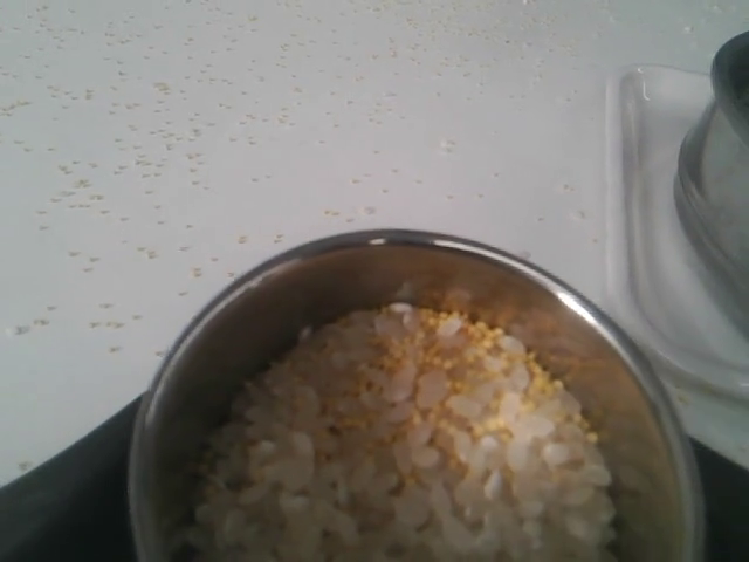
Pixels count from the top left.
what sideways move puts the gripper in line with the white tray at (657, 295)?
About 93 millimeters to the right, I think.
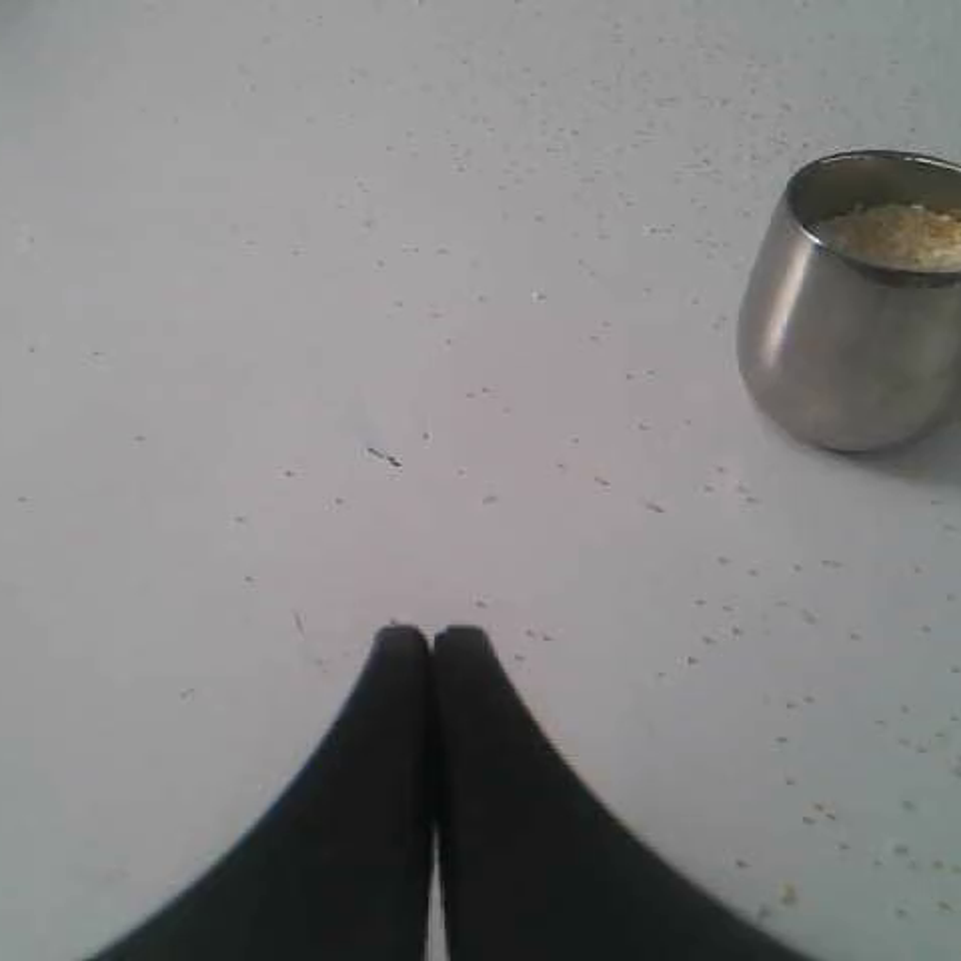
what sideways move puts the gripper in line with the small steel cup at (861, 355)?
About 129 millimeters to the right, I think.
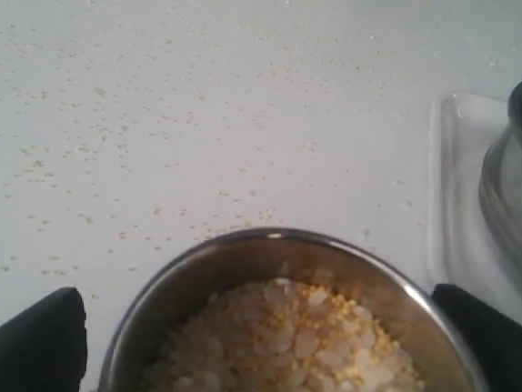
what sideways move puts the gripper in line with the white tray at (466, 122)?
About 137 millimeters to the right, I think.
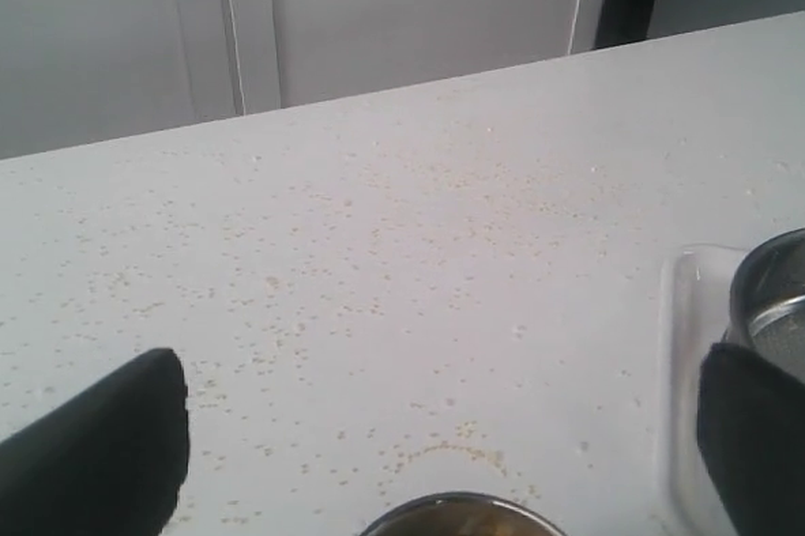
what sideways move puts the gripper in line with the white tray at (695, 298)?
About 133 millimeters to the right, I think.
